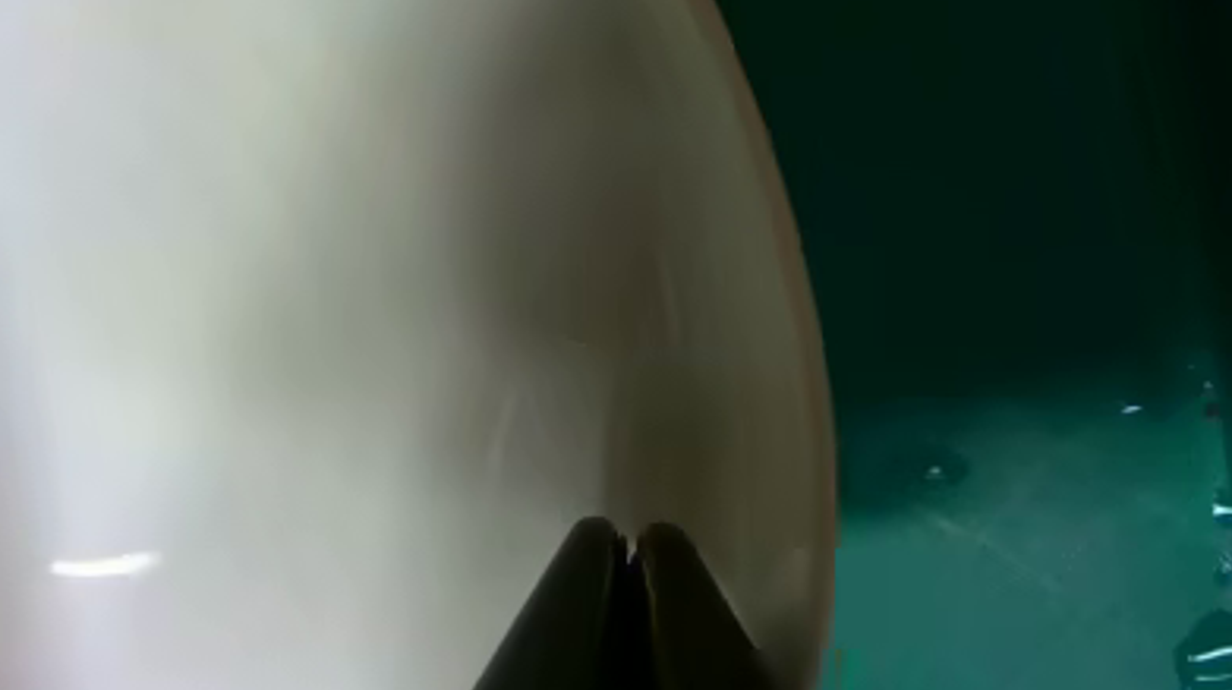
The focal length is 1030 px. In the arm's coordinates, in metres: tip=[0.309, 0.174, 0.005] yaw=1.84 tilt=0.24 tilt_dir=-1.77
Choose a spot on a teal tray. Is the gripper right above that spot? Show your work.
Teal tray: at (1013, 115)
Spot straight below the gripper: (640, 526)
Gap right in the picture ≈ 0.031 m
Gap up in the picture ≈ 0.043 m
Picture right, in the arm's axes = (cos(yaw), sin(yaw)) = (cos(1.84), sin(1.84)) = (-0.266, 0.964)
Picture up, in the arm's axes = (-sin(yaw), cos(yaw)) = (-0.964, -0.266)
Move = gap right × picture right + gap up × picture up = 0.031 × (-0.266, 0.964) + 0.043 × (-0.964, -0.266) = (-0.050, 0.018) m
Goal = tip + move = (0.309, 0.174) + (-0.050, 0.018) = (0.259, 0.192) m
Length of the move = √((-0.050)² + 0.018²) = 0.053 m
Lined up (within 0.02 m)? 0.053 ≥ 0.02, so no
